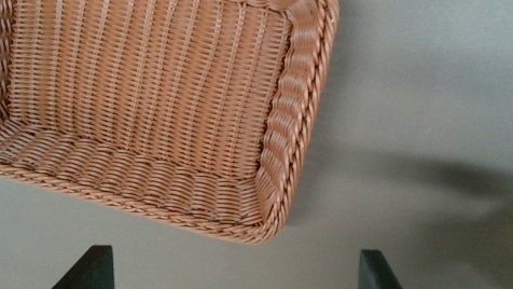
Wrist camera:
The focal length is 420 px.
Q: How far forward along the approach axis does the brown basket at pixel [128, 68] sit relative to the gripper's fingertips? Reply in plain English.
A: The remaining forward travel before the fingers are even with the brown basket at pixel [128, 68] is 25.9 centimeters.
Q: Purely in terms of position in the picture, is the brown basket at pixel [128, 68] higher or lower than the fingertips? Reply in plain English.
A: The brown basket at pixel [128, 68] is higher in the picture.
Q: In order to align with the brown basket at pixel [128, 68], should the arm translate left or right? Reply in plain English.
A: From the hand's current position, the brown basket at pixel [128, 68] is to the left.
